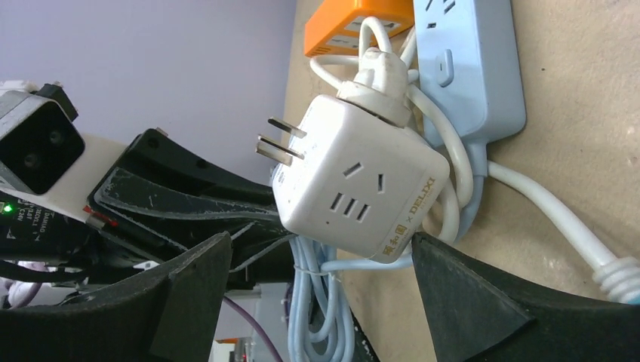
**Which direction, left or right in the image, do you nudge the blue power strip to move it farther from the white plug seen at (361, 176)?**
Right

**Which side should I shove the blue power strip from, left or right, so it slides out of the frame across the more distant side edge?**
Right

